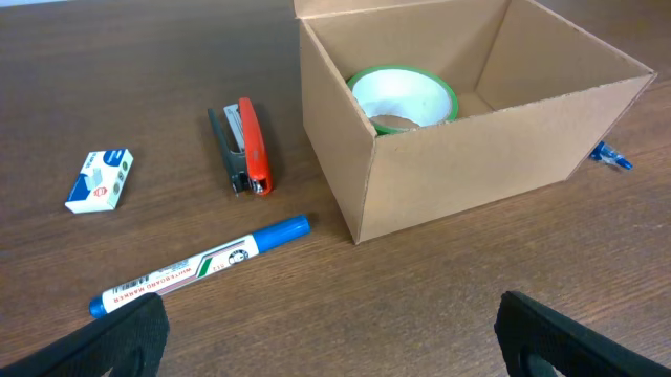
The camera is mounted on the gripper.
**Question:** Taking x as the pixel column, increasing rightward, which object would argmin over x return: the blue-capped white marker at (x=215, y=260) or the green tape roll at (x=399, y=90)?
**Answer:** the blue-capped white marker

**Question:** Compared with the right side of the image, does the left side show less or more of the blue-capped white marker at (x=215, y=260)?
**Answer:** more

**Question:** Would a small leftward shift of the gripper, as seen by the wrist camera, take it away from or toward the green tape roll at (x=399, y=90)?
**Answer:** away from

